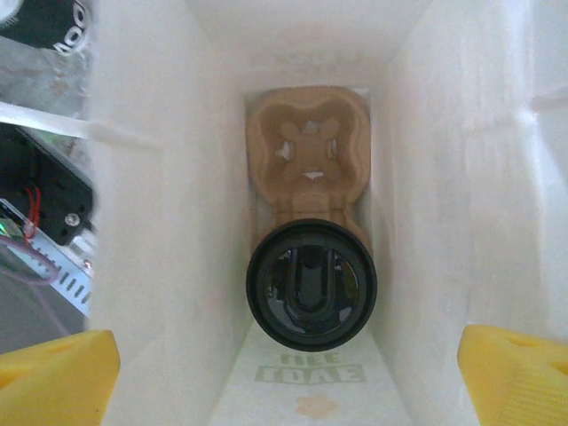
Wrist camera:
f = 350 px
- Please indicate whether the robot's gripper is to the left or right of the pulp carrier at (310, 152) in the image.
A: left
B: right
- A
- Would the takeout coffee at (310, 285) be too far away for the gripper fingertips to reach if they can move at most 200 millimetres in a straight line?
A: No
B: Yes
- A
- The takeout coffee at (310, 285) remains still. In the picture, must the pulp carrier at (310, 152) travel down or up to get to it?
A: down
B: up
- A
- The takeout coffee at (310, 285) is fixed in place. Closer to the camera or farther from it: which way does the pulp carrier at (310, 152) have to go to reach it?
A: closer
B: farther
- A
